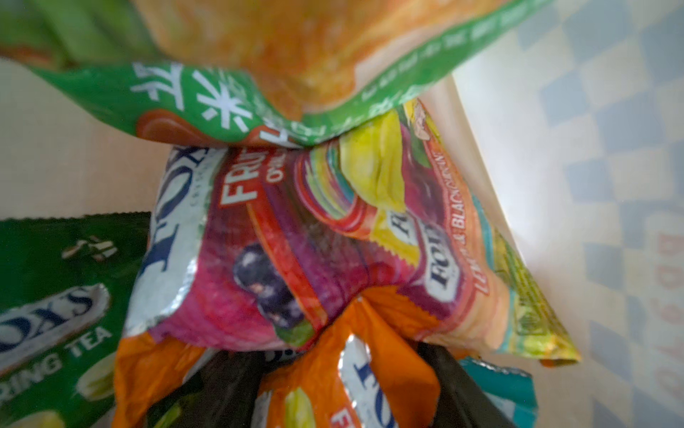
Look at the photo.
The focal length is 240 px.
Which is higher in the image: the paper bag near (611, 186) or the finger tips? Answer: the paper bag near (611, 186)
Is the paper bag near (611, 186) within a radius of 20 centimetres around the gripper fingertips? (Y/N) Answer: Y
